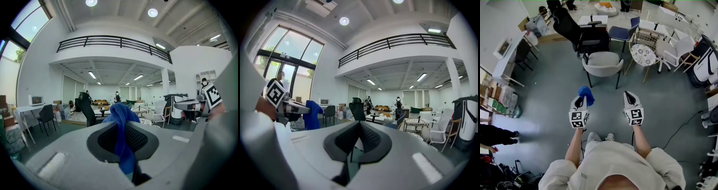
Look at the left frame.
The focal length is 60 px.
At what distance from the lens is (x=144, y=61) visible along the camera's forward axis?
1.920m

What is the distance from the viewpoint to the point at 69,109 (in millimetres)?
2472

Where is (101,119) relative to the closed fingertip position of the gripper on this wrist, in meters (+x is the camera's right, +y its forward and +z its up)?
(-0.305, 0.737, -0.351)

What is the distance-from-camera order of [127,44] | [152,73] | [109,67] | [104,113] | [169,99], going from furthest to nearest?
[152,73] → [109,67] → [127,44] → [169,99] → [104,113]

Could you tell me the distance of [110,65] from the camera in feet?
8.909

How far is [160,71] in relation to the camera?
2.898 m

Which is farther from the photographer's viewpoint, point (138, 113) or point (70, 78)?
point (70, 78)

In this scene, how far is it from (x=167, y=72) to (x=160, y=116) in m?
2.349

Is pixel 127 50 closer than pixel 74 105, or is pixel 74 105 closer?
pixel 127 50

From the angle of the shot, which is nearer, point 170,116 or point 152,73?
point 170,116

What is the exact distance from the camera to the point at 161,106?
4.412 ft

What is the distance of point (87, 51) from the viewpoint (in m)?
1.530

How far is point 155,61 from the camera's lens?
203.0 cm

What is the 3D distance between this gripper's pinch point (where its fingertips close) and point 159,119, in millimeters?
1608

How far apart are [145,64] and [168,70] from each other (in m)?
1.475

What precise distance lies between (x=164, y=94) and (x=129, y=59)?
2.269 metres

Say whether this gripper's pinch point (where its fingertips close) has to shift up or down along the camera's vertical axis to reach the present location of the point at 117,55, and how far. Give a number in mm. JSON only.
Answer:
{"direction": "up", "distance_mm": 1402}

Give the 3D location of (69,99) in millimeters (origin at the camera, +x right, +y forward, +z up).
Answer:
(-3613, 3212, -340)

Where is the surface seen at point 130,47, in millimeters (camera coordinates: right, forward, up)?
(447, 1984, 2025)

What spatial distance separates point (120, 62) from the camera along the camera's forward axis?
8.148 feet

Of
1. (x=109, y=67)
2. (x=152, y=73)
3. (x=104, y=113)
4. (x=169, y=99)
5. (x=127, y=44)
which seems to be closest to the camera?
(x=104, y=113)

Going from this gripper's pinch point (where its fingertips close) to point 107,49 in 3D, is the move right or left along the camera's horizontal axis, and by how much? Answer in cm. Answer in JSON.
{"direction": "left", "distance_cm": 44.4}

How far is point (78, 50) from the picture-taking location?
1458mm

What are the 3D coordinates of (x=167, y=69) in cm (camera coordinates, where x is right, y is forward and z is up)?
(237.9, 220.1, 126.4)

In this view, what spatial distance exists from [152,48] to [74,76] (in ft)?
17.604

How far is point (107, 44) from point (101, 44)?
288mm

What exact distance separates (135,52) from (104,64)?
155.2 cm
